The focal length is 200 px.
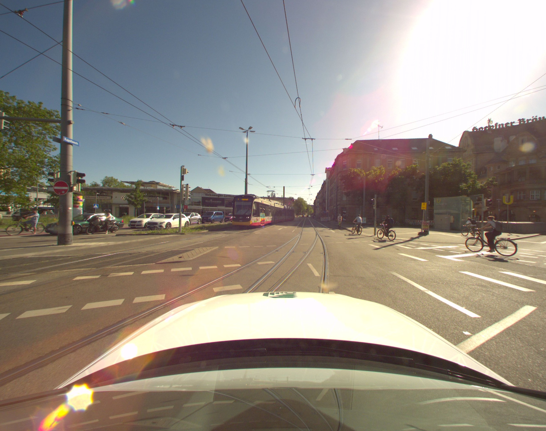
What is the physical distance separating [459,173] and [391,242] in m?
31.6

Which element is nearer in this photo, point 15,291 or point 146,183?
point 15,291

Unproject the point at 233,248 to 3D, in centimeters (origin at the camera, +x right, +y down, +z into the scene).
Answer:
(-201, 156, 947)

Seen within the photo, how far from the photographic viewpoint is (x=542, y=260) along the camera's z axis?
304 inches

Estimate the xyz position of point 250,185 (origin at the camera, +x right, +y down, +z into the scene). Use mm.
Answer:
(-3999, -4348, 31080)

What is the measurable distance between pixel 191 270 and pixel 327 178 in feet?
232

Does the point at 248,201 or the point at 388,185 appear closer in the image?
the point at 248,201

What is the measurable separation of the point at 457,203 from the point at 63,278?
3412 centimetres

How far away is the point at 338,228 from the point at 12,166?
43.1 m

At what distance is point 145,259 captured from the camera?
7.22m

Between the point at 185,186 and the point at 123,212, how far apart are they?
53242 mm

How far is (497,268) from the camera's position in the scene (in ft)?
20.2

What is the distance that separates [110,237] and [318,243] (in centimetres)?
1327

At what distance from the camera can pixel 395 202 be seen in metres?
37.7

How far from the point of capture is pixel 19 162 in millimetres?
26548

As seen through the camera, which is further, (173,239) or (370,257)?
(173,239)

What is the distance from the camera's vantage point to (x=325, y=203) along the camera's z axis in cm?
7554

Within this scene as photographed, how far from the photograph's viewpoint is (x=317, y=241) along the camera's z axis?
12.6 m

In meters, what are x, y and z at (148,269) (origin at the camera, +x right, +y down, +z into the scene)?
(-3.63, 1.54, 5.79)

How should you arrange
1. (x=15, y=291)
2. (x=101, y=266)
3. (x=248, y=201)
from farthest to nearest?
(x=248, y=201) > (x=101, y=266) > (x=15, y=291)

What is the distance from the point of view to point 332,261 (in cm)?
722

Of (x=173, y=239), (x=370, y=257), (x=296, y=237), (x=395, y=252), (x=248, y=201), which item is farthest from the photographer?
(x=248, y=201)

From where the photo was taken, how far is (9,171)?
26.1 metres
